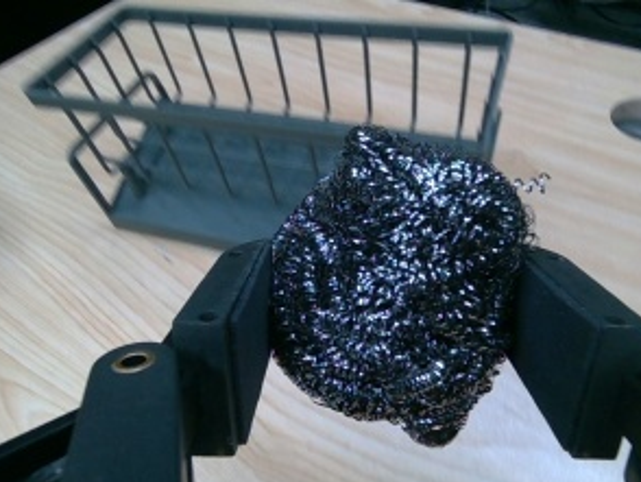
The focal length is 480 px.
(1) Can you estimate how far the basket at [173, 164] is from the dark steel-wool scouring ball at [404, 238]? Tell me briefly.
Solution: Approximately 25.5 cm.
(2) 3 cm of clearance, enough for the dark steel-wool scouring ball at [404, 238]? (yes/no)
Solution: no
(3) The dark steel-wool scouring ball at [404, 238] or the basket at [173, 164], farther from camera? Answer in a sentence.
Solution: My answer is the basket.
